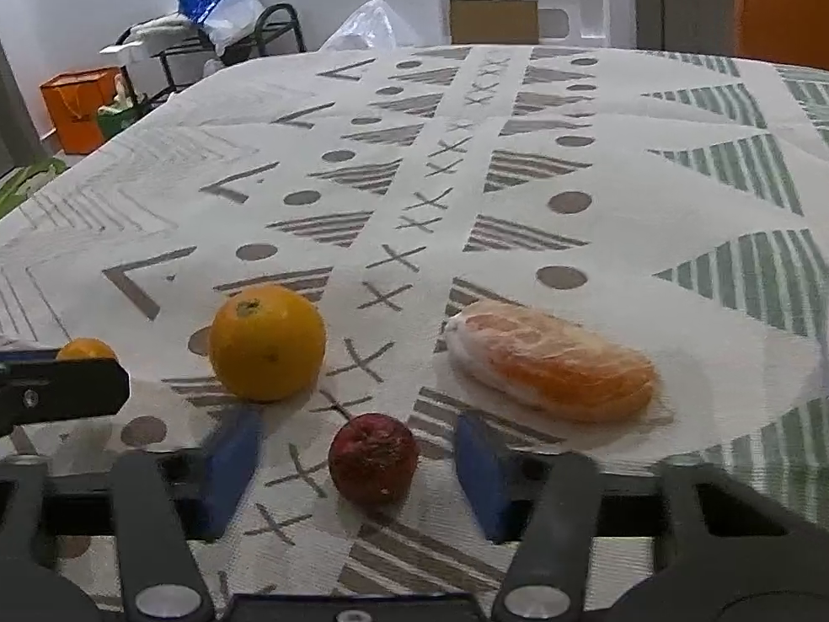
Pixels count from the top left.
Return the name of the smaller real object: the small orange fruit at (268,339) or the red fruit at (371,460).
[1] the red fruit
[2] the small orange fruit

1

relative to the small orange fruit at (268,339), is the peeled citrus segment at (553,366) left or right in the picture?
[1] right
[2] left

1

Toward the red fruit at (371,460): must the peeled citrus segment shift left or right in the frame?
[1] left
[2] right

1

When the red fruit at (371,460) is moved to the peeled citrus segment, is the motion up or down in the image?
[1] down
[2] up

2

